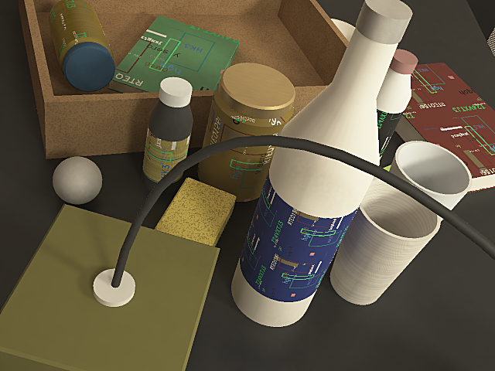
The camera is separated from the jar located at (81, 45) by 0.643 m.
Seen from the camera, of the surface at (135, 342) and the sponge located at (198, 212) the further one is the sponge located at (198, 212).
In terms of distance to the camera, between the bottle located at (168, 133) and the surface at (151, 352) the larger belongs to the bottle located at (168, 133).
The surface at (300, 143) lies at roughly 0.314 m from the camera.
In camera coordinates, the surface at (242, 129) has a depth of 0.562 m.
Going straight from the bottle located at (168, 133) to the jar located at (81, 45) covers 0.165 m.
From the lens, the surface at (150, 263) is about 0.428 m away.
